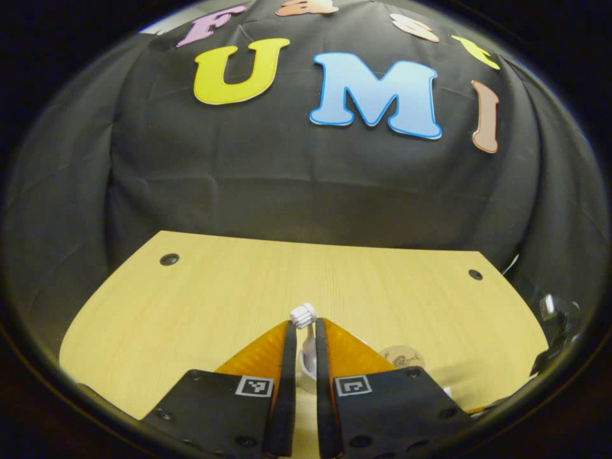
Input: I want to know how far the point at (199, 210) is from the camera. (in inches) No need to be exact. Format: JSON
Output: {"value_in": 25}
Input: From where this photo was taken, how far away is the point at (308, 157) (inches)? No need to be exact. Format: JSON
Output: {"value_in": 22}
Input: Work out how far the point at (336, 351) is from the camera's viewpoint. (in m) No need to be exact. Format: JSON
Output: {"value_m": 0.10}
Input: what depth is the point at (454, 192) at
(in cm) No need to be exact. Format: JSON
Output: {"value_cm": 53}
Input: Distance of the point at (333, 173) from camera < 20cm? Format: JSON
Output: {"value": false}
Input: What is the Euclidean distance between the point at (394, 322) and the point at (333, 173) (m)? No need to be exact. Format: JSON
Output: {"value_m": 0.47}
